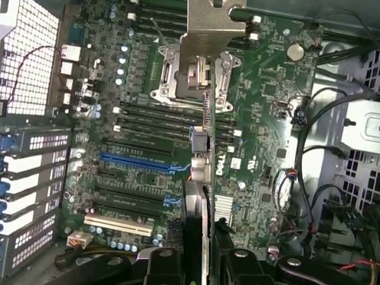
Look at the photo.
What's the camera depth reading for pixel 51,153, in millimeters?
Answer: Along the camera's viewing axis, pixel 51,153 is 338 mm out.
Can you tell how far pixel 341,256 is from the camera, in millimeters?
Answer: Along the camera's viewing axis, pixel 341,256 is 304 mm out.
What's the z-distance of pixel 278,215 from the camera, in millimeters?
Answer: The picture puts pixel 278,215 at a depth of 377 mm.
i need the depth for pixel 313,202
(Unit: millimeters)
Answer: Seen from the camera, pixel 313,202 lies at a depth of 355 mm.
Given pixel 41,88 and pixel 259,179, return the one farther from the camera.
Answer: Out of pixel 41,88 and pixel 259,179, the one further from the camera is pixel 259,179.
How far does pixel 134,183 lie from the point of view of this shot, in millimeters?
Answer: The camera is separated from pixel 134,183 by 382 mm.
